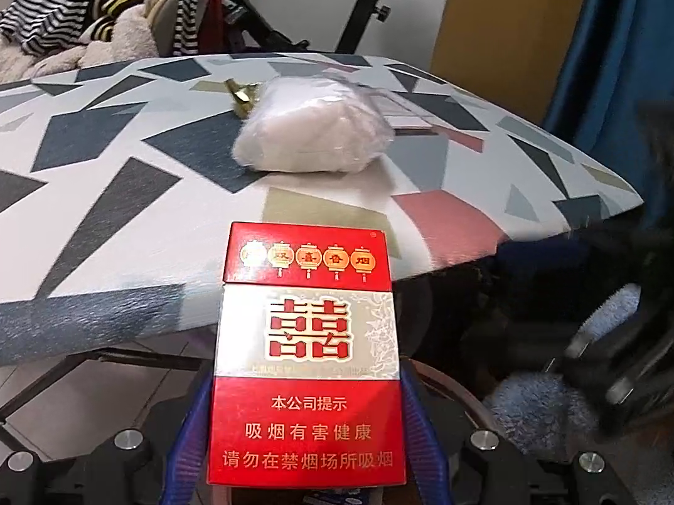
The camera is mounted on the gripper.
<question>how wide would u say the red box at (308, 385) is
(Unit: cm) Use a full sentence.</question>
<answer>The red box at (308, 385) has a width of 5.4 centimeters.</answer>
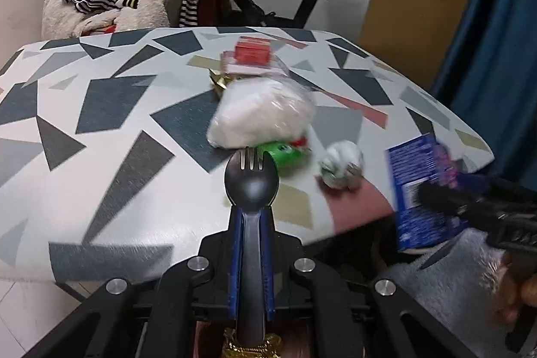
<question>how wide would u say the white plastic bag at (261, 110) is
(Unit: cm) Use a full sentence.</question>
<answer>The white plastic bag at (261, 110) has a width of 6.9 centimeters.</answer>
